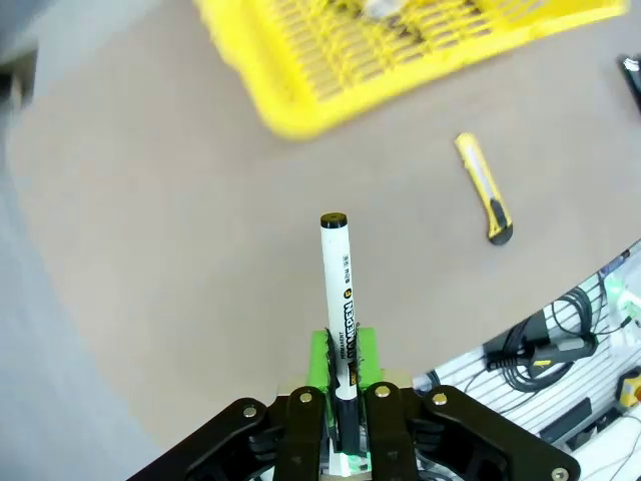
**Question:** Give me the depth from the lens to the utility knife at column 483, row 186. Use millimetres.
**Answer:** 410 millimeters

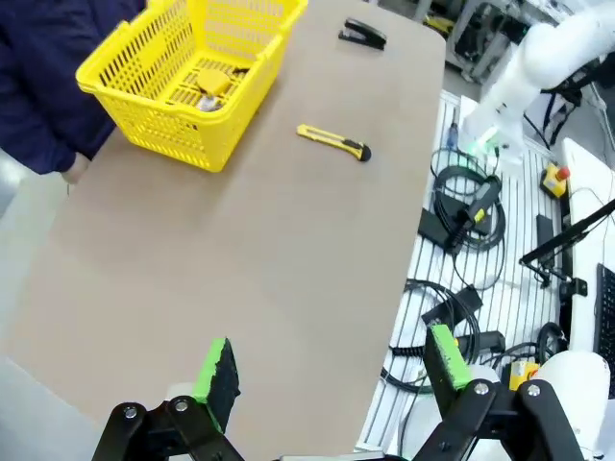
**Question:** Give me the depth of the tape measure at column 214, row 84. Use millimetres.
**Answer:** 619 millimeters

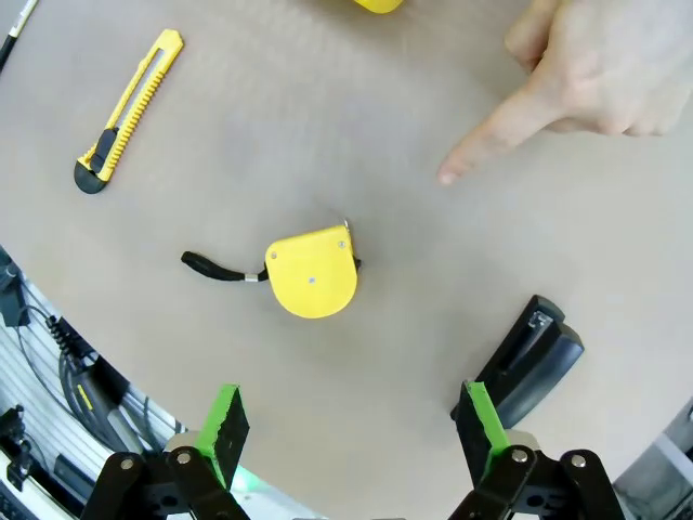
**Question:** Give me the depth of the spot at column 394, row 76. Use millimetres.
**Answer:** 245 millimeters

